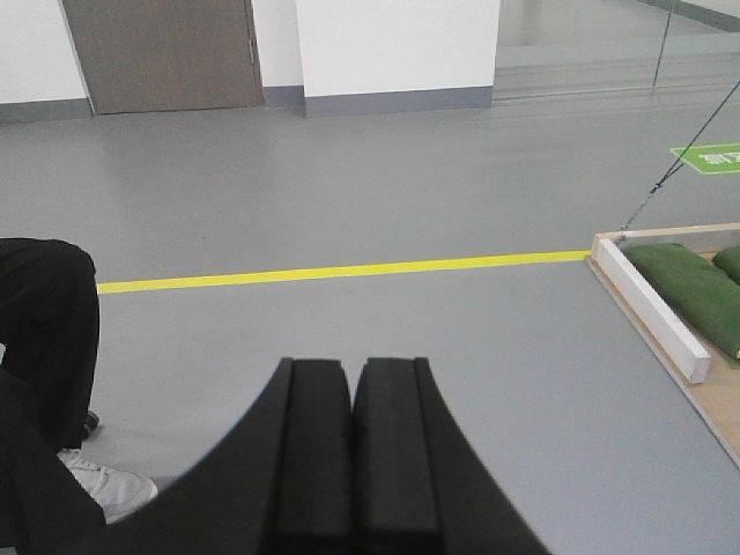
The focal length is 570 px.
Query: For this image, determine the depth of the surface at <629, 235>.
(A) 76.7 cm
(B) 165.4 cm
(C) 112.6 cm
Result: B
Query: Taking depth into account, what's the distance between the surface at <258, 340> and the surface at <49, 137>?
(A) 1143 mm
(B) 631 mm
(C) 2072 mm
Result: C
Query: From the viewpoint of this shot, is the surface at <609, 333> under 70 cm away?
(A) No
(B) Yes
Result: A
